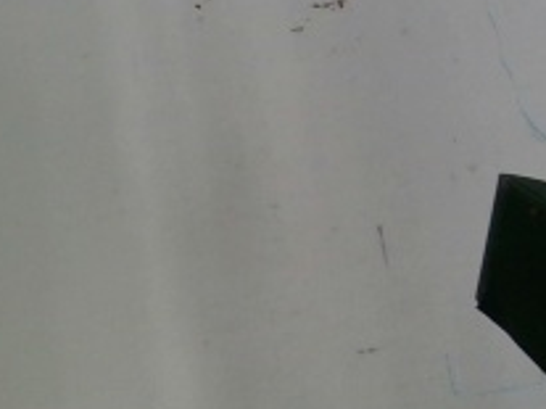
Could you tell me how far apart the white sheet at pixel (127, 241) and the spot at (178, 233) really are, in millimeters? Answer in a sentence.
Measured point to point, the white sheet at pixel (127, 241) and the spot at (178, 233) are 20 millimeters apart.
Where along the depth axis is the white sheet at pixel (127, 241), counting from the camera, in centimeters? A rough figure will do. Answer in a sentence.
Looking through the camera, the white sheet at pixel (127, 241) is about 22 centimeters away.
